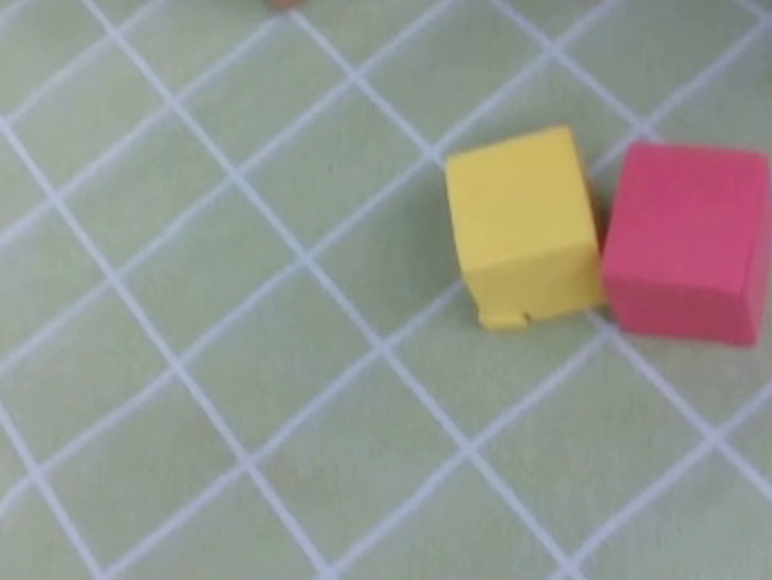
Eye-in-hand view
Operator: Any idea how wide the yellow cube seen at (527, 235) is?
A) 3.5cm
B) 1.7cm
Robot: A
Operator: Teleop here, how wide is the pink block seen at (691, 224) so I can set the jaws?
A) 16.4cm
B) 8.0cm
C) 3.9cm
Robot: C
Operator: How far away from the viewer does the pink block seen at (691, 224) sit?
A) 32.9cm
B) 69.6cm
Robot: A
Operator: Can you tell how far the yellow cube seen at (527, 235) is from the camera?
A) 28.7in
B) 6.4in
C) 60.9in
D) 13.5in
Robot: D
